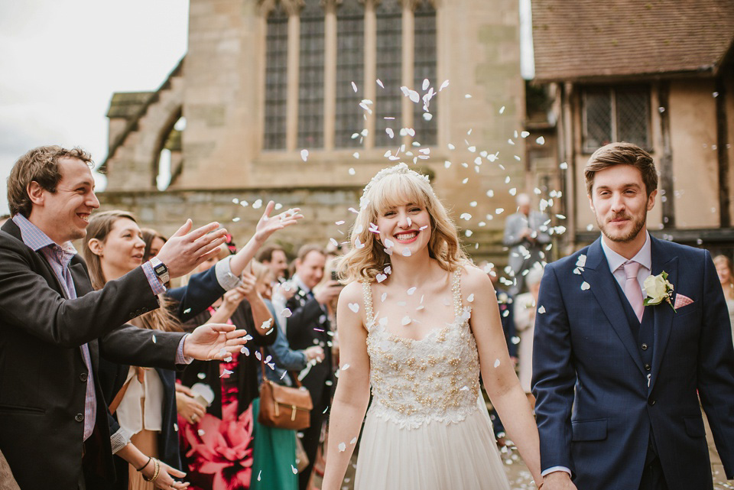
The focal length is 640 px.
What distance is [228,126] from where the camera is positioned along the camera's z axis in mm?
16953

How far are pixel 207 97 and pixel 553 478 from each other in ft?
52.4

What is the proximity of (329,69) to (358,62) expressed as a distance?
0.78 metres

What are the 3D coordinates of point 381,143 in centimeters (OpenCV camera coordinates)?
(39, -268, 1686)

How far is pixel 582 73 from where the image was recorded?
43.0 ft

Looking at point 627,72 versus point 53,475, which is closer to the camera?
point 53,475

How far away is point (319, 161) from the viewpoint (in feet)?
54.6

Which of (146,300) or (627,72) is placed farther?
(627,72)

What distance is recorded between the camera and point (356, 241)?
3.40m

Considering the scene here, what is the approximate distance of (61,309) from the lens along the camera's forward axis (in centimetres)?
259

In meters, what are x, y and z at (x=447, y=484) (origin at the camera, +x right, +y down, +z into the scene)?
(0.37, 1.10, 2.93)

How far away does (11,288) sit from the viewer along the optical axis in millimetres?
2635

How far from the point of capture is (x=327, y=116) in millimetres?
16812

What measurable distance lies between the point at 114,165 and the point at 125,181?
0.56 meters

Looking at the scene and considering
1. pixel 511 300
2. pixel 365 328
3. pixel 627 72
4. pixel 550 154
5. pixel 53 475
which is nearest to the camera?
pixel 53 475

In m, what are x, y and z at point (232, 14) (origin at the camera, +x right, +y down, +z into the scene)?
(-3.60, -6.16, 17.03)

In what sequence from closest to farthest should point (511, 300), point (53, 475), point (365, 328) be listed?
point (53, 475) < point (365, 328) < point (511, 300)

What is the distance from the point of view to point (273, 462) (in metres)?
5.10

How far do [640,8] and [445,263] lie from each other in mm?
13718

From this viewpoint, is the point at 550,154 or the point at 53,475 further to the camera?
the point at 550,154

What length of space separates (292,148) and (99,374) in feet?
46.1

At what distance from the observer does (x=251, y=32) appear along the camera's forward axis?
1702cm

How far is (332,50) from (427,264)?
1440 cm
